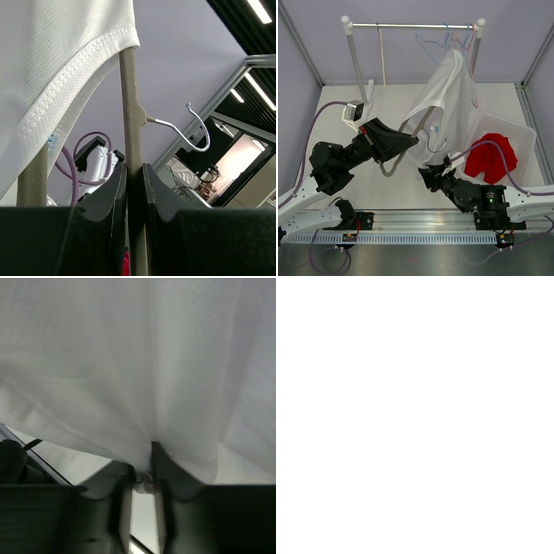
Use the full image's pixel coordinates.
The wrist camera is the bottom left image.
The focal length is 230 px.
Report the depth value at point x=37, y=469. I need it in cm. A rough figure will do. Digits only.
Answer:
49
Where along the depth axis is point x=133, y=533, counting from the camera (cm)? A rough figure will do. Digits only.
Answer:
36
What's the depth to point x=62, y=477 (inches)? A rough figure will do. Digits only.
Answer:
18
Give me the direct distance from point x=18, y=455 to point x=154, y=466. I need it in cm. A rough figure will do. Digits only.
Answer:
35
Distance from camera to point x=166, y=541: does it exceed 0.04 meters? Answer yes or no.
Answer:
Yes
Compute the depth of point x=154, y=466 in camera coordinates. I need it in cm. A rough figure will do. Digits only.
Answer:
10
